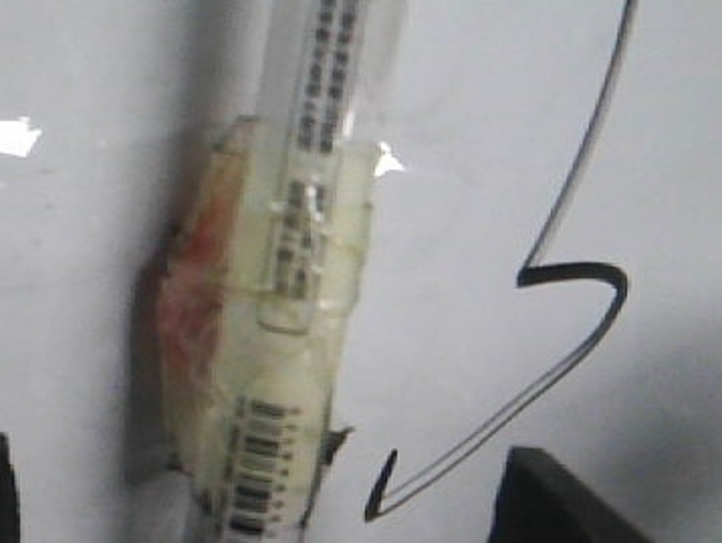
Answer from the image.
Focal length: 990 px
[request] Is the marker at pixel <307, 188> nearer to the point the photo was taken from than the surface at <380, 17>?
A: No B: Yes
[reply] B
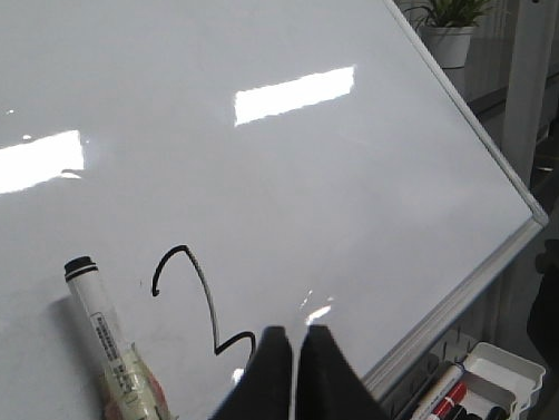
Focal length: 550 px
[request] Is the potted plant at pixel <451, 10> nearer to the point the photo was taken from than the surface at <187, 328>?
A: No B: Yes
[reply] A
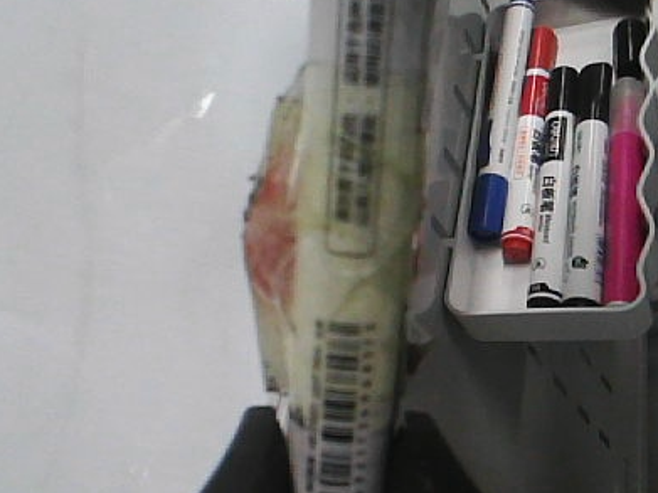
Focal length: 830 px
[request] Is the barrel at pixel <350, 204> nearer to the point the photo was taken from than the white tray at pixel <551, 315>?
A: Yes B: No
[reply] A
